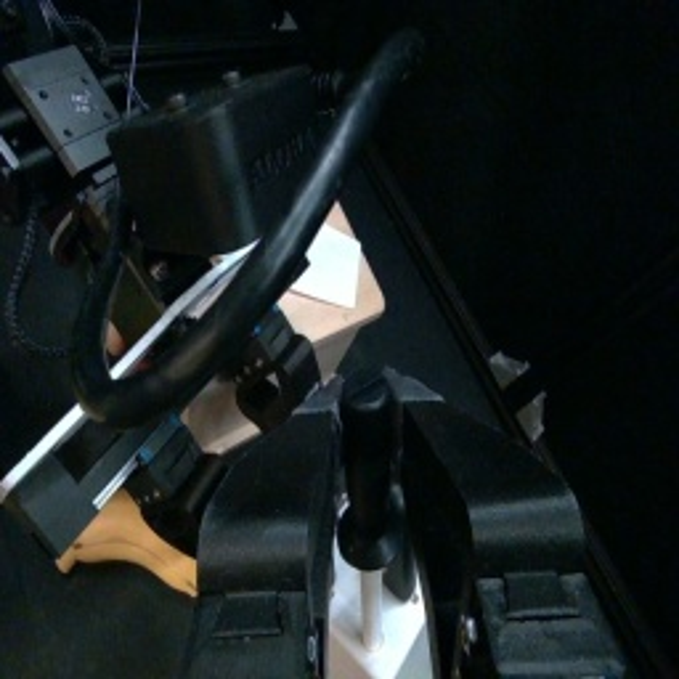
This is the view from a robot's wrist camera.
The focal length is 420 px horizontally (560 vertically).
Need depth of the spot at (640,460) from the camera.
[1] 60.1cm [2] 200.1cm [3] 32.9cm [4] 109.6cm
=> 3
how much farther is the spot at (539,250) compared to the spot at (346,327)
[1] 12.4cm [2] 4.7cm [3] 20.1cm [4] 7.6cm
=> 4
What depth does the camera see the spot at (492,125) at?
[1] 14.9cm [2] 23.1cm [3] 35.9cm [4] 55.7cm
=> 3
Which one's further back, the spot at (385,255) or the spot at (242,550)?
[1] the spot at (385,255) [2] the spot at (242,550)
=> 1
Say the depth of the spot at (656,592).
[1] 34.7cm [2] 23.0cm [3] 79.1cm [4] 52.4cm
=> 1
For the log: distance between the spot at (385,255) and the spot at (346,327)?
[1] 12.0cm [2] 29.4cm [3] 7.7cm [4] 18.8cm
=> 4
